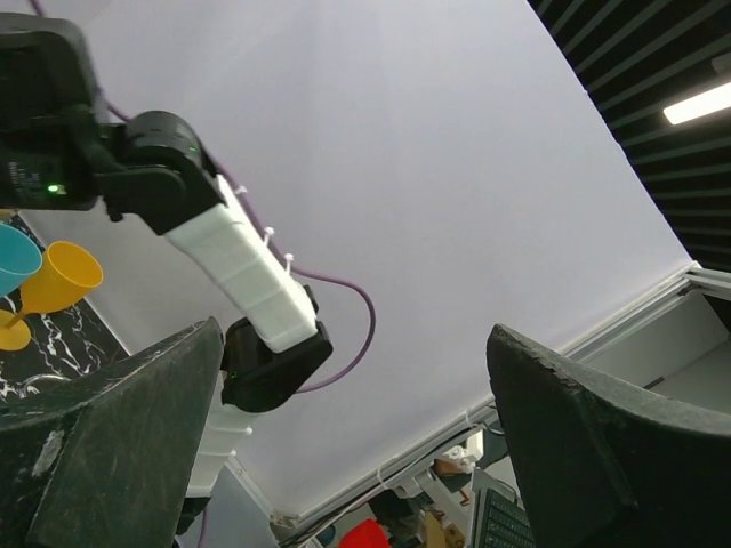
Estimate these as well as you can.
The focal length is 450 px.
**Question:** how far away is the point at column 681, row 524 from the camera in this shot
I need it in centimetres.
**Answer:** 6.2 cm

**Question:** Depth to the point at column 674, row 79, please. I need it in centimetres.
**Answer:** 222.4 cm

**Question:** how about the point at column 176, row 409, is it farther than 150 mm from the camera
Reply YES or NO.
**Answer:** NO

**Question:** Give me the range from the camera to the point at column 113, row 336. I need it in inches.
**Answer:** 33.5 in

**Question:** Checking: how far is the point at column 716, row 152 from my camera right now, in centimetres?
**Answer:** 230.5 cm

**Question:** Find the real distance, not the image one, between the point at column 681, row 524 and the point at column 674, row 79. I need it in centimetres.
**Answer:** 285.5 cm

